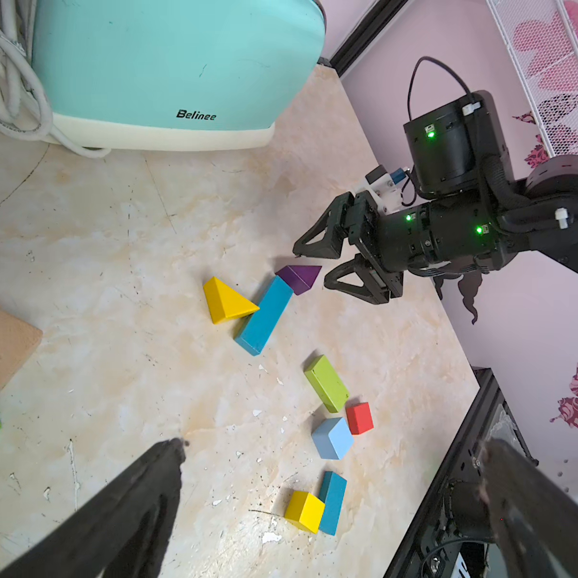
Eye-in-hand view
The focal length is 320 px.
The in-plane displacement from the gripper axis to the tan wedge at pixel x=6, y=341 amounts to 0.206m to the left and 0.040m down.
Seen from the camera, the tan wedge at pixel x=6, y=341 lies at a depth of 0.208m.
